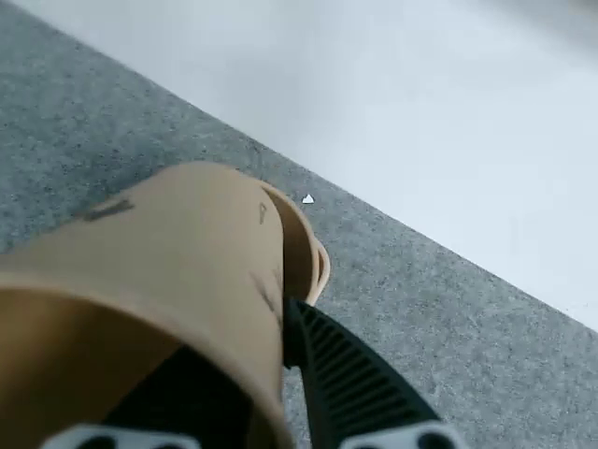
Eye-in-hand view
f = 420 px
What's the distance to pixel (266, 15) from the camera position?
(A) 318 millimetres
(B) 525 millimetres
(A) 318 millimetres
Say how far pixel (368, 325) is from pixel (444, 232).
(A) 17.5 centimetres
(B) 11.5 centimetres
(B) 11.5 centimetres
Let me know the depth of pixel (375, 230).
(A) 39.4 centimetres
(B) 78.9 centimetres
(A) 39.4 centimetres
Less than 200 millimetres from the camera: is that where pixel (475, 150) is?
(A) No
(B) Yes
(A) No
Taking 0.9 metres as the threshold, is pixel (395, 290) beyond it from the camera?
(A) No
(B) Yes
(A) No
